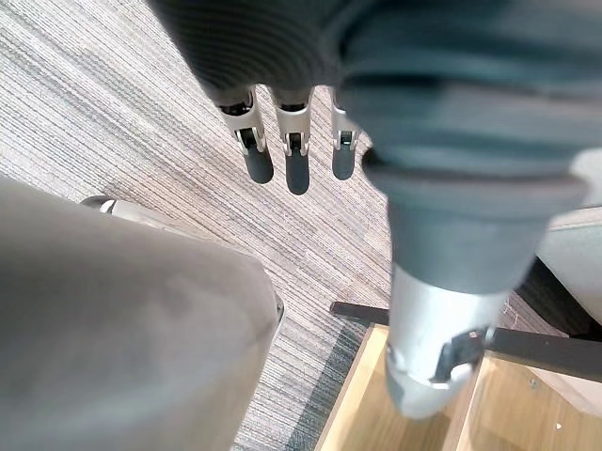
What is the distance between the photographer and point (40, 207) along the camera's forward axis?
93mm

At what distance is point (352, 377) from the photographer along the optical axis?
1.295 ft

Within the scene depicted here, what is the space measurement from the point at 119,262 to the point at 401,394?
0.098m

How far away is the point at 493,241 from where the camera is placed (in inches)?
1.88

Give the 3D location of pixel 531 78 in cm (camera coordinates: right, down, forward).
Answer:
(2.9, -2.0, 3.7)

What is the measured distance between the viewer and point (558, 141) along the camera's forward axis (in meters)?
0.042

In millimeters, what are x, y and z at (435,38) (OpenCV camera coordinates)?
(16, -24, 35)

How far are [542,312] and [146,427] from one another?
2.919ft

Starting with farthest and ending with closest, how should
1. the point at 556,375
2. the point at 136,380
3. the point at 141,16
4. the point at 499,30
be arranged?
1. the point at 141,16
2. the point at 556,375
3. the point at 136,380
4. the point at 499,30

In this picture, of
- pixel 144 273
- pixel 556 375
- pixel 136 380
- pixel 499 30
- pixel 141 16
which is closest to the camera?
pixel 499 30

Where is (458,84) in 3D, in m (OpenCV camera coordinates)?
(0.020, -0.020, 0.038)

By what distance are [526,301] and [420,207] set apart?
837mm

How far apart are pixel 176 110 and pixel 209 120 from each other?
4.7 cm

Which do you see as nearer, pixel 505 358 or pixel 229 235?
pixel 505 358

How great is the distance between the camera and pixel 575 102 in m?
0.039

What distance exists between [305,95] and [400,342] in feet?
0.252

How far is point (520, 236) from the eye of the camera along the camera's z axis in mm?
49

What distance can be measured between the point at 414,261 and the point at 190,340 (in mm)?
118

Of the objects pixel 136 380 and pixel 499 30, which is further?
pixel 136 380

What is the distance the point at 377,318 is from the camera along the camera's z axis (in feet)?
1.272

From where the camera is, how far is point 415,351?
0.060 m

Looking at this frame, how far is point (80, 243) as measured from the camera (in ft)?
0.297

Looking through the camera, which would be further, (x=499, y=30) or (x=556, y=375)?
(x=556, y=375)
